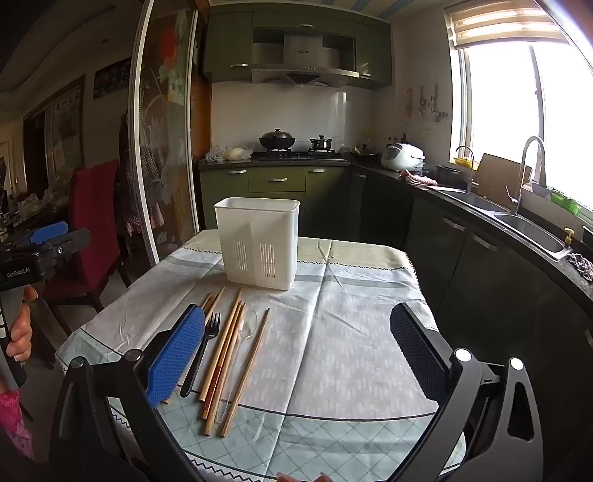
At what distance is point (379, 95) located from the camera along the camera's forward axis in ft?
6.33

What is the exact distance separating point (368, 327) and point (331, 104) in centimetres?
236.5

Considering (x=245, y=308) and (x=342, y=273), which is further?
(x=342, y=273)

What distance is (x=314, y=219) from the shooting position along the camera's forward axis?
6.622 ft

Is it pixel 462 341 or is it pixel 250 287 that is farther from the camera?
pixel 462 341

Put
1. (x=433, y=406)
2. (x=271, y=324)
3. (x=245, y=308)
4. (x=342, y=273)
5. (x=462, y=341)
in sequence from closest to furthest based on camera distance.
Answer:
1. (x=433, y=406)
2. (x=271, y=324)
3. (x=245, y=308)
4. (x=342, y=273)
5. (x=462, y=341)

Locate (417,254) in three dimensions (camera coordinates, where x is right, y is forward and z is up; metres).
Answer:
(0.639, 1.064, -0.048)

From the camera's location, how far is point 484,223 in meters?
0.62

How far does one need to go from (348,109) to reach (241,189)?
1.45 m

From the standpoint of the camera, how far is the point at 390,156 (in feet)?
4.82

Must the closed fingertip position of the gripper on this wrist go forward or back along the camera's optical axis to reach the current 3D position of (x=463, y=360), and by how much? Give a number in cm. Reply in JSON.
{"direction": "back", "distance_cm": 7.4}

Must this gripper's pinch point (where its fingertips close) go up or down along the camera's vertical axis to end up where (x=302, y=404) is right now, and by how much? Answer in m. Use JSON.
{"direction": "down", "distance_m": 0.152}

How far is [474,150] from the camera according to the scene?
1.14 meters

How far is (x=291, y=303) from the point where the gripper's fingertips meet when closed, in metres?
0.27

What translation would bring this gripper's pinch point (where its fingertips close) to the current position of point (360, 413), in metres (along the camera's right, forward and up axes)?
(0.076, 0.077, -0.161)

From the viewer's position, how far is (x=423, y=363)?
0.07 m

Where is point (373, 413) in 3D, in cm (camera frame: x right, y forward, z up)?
(9.3, 20.4, -19.9)

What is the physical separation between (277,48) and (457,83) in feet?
5.64

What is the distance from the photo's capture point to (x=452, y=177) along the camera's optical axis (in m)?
1.20

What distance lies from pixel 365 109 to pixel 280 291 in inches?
96.20

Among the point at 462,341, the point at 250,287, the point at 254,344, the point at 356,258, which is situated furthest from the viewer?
the point at 462,341

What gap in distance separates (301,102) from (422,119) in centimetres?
119.7

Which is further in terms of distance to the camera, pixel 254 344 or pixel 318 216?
pixel 318 216

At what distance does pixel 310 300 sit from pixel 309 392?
18.0 centimetres

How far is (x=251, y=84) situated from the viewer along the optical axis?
1848mm

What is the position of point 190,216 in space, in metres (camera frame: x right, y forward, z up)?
(-0.773, 1.563, 0.211)

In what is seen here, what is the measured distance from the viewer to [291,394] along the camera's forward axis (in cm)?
23.5
